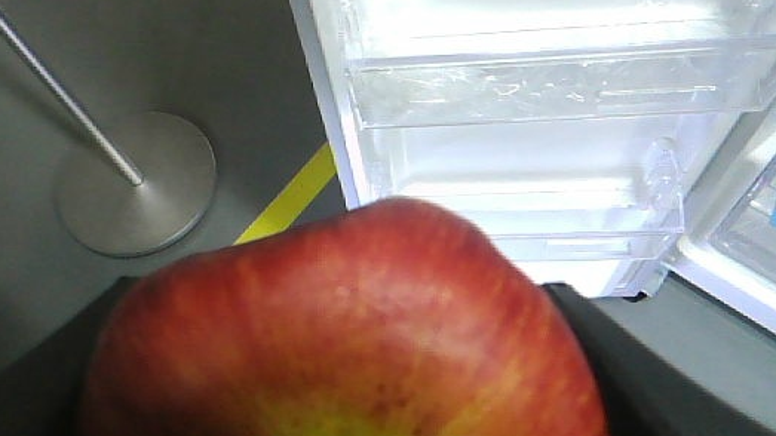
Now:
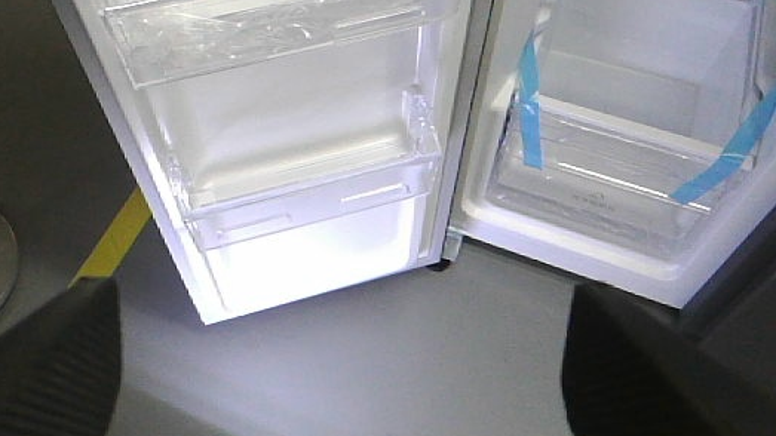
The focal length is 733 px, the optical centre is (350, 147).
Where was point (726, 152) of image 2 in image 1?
out of view
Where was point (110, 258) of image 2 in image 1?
[294, 206]
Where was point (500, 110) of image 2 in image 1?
[760, 162]
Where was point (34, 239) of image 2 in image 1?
[231, 167]
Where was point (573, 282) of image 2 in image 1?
out of view
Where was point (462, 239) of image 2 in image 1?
[667, 274]
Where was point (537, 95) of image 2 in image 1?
out of view
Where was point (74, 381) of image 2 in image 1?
on the gripper
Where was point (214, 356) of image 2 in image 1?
hidden
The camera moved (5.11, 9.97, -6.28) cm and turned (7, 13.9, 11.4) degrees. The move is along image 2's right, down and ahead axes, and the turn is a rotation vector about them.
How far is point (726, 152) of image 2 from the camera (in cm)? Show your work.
Same point in image 1: out of view, so can't triangulate
Depth by eye ≈ 88.4 cm
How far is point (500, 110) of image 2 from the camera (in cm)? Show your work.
Same point in image 1: (760, 162)
Lens distortion: small
Without the rotation = (760, 162) rotated by (-7, -13.9, -11.4) degrees = (557, 189)
Disparity in y = 189 − 110 = 79 px
Pixels from centre = 189 − 147 = 42 px
Depth = (focal length × move down − pixels from centre × move ahead) ÷ disparity = (733 × 9.97 − 42 × (-6.28)) ÷ 79 = (7308.01 − (-263.76)) ÷ 79 = 7571.77 ÷ 79 = 95.8 cm
